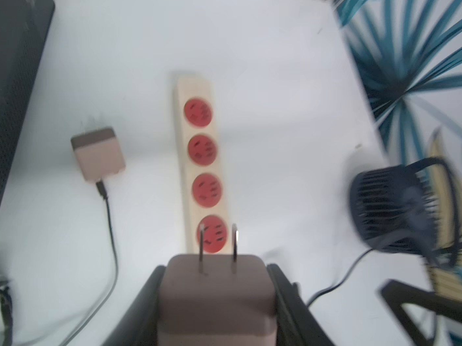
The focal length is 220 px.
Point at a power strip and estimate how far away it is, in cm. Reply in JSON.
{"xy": [199, 157], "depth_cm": 25.9}
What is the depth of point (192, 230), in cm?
23.9
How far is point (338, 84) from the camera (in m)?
0.442
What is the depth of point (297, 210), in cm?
33.0
